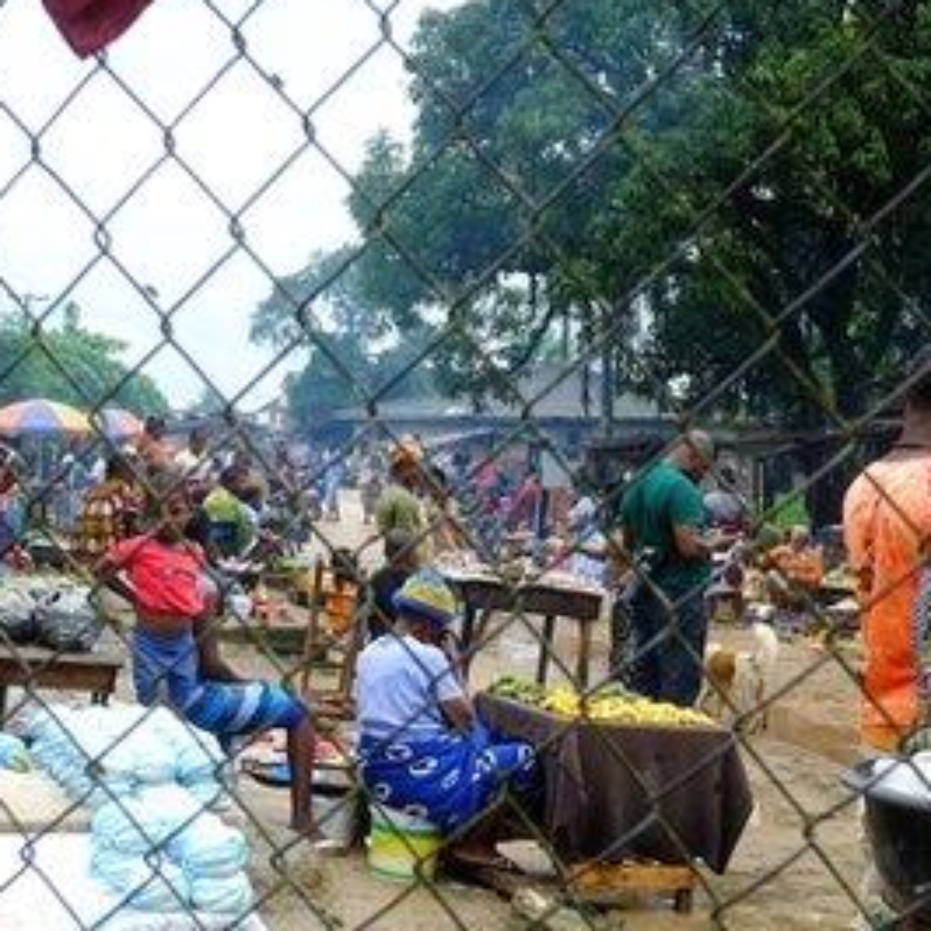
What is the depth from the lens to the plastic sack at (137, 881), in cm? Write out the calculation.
Edges: (89, 873), (186, 890)
Physical size parallel to the image plane ≈ 20.4 cm
Size in pixels = √((186 − 89)² + (890 − 873)²) = 98 px
Focal length ≈ 1700 px
Distance from the camera = focal length × physical size / size in pixels = 1700 × 20.4 / 98 = 353.9 cm
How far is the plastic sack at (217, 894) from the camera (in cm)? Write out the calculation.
Edges: (188, 899), (253, 890)
Physical size parallel to the image plane ≈ 13.3 cm
Size in pixels = √((253 − 188)² + (899 − 890)²) = 66 px
Distance from the camera = focal length × physical size / size in pixels = 1700 × 13.3 / 66 = 342.6 cm
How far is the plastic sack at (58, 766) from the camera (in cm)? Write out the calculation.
Edges: (30, 744), (96, 801)
Physical size parallel to the image plane ≈ 20.2 cm
Size in pixels = √((96 − 30)² + (801 − 744)²) = 87 px
Distance from the camera = focal length × physical size / size in pixels = 1700 × 20.2 / 87 = 394.7 cm
